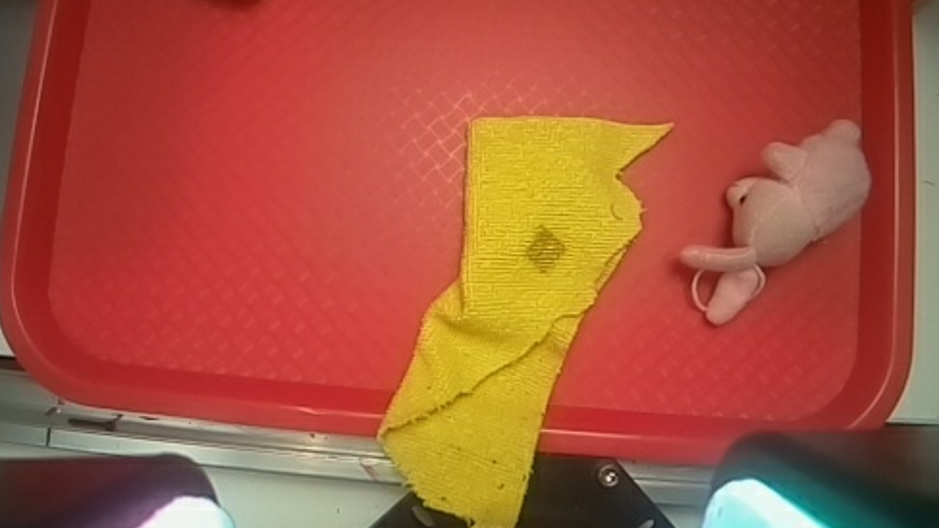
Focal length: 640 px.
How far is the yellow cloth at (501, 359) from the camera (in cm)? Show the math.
Real size ≈ 18.0 cm
Opposite edges: (456, 516), (572, 118)
Apparent size = √((572 − 456)² + (516 − 118)²) = 415 px
Distance from the camera = focal length × real size / apparent size = 640 × 18.0 / 415 = 27.8 cm
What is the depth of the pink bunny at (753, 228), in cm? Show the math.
Real size ≈ 9.4 cm
Opposite edges: (692, 280), (861, 140)
Apparent size = √((861 − 692)² + (280 − 140)²) = 219 px
Distance from the camera = focal length × real size / apparent size = 640 × 9.4 / 219 = 27.5 cm
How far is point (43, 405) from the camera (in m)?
0.289
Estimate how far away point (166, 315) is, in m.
0.290
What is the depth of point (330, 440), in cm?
28.5
